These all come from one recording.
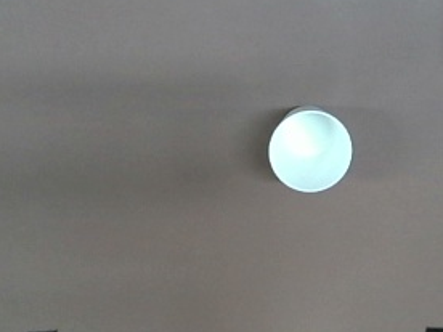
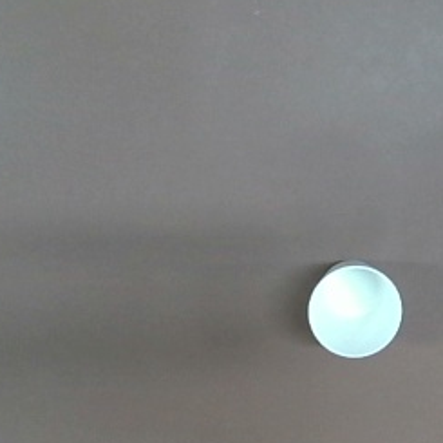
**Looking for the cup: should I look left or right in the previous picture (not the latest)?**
Right

